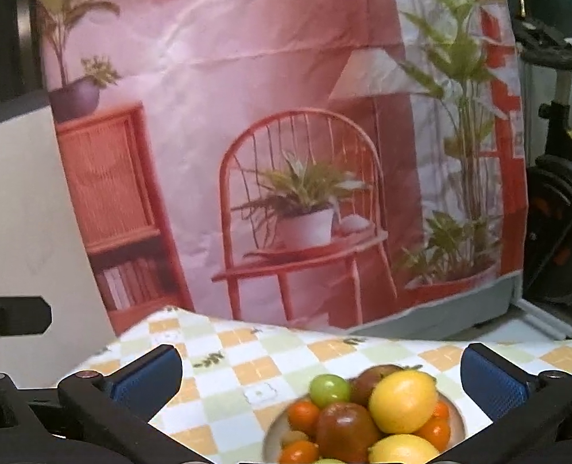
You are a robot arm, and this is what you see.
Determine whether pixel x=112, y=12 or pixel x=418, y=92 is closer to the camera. Pixel x=112, y=12.
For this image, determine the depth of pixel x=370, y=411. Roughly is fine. 345 mm.
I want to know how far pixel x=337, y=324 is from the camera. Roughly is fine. 1126 mm.
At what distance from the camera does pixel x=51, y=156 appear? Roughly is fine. 1118 mm.
